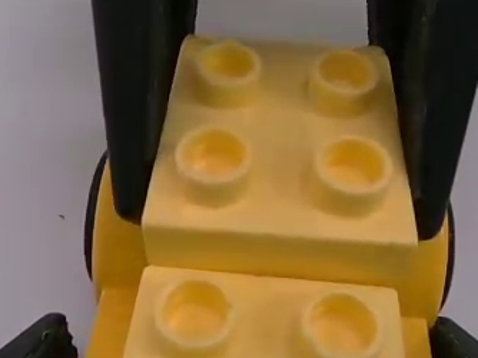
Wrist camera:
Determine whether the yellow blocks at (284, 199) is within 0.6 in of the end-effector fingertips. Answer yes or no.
No
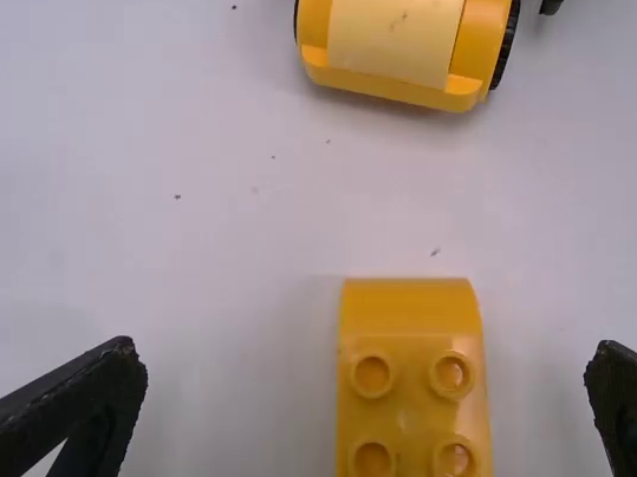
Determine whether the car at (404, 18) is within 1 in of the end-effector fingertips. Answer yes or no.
No
